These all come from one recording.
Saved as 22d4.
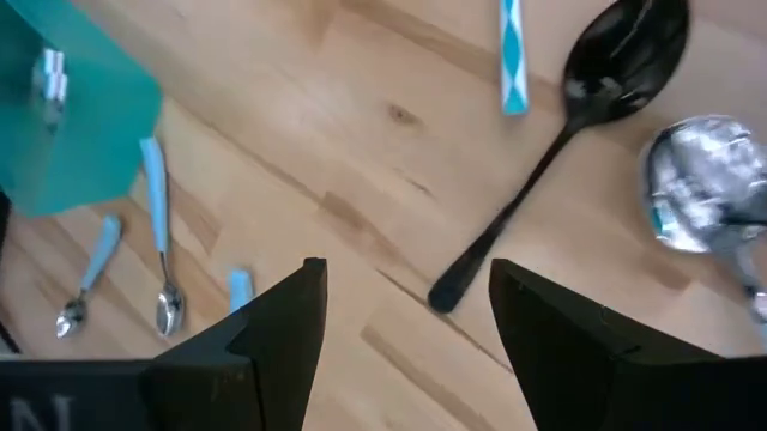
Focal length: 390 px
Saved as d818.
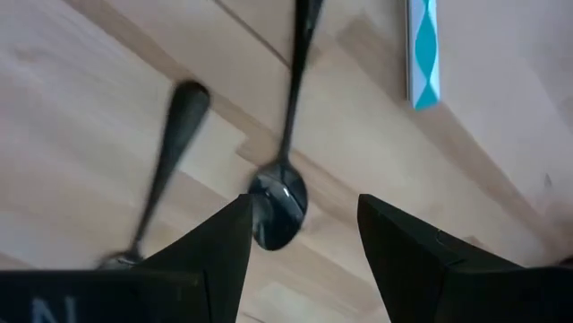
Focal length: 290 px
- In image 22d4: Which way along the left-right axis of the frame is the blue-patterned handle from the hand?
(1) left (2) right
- 1
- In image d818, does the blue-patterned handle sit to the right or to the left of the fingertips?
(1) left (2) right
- 2
